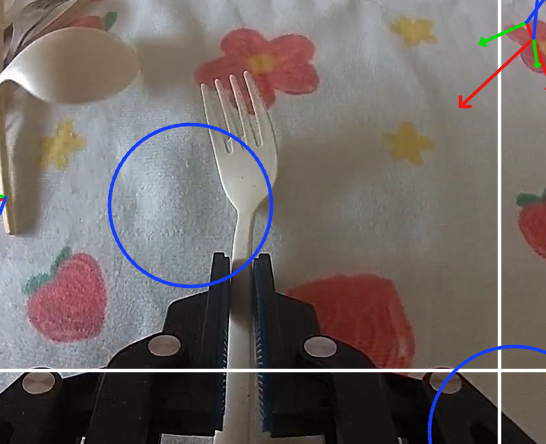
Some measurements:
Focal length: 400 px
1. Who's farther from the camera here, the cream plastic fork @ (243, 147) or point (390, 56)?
Point (390, 56).
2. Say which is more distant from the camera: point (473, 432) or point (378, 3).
Point (378, 3).
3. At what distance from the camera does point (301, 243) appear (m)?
~0.140 metres.
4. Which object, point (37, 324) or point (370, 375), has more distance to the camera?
Point (37, 324).
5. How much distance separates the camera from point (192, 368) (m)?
~0.081 metres.
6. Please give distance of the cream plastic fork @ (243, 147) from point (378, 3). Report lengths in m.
~0.123 metres.
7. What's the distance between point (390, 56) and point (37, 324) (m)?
~0.192 metres.
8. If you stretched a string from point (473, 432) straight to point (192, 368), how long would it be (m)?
~0.058 metres.
